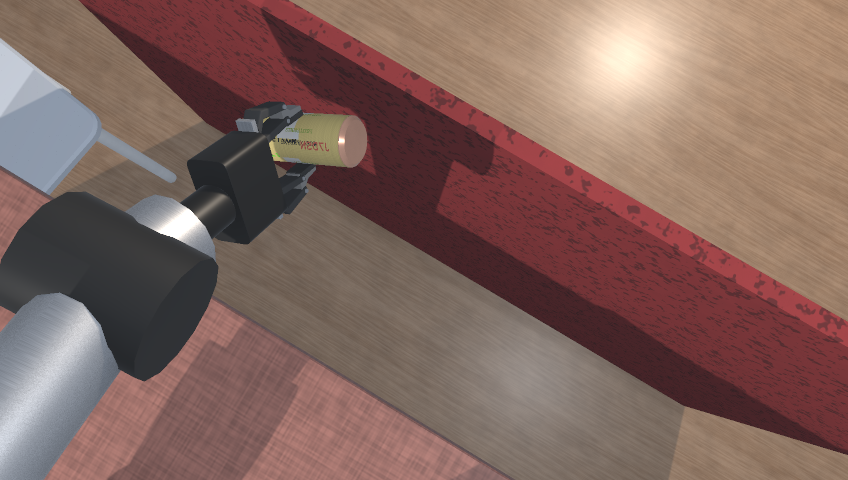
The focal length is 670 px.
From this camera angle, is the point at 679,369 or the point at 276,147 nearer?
the point at 276,147

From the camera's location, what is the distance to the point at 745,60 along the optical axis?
1857 millimetres

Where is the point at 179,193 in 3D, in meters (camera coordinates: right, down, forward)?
(-0.659, -0.125, 1.794)

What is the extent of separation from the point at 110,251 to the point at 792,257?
1788mm

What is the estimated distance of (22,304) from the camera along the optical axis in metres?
0.47

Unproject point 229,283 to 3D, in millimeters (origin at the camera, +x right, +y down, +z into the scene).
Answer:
(-516, 115, 1765)

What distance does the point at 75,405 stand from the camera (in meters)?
0.45

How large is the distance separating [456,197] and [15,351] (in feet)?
1.91

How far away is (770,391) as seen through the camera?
0.94 metres

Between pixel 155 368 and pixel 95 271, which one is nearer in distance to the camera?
pixel 95 271

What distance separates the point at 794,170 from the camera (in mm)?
1818

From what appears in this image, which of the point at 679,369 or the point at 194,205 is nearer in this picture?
the point at 194,205

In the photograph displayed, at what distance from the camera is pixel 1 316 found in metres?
0.88

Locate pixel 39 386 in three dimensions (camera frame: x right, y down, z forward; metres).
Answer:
(-0.250, 0.095, 0.432)

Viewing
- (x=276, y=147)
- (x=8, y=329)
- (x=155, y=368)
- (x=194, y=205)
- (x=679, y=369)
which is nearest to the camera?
(x=8, y=329)

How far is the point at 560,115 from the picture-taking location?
1.83 metres

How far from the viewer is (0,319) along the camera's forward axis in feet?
2.87

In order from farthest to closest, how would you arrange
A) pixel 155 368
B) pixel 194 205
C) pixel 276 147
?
pixel 276 147, pixel 194 205, pixel 155 368

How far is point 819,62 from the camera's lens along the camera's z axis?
185.8 centimetres

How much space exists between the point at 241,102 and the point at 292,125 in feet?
1.77

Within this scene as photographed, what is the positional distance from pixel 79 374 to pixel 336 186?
1.09 meters

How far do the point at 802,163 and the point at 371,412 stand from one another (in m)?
1.52

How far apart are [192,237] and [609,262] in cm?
46.9
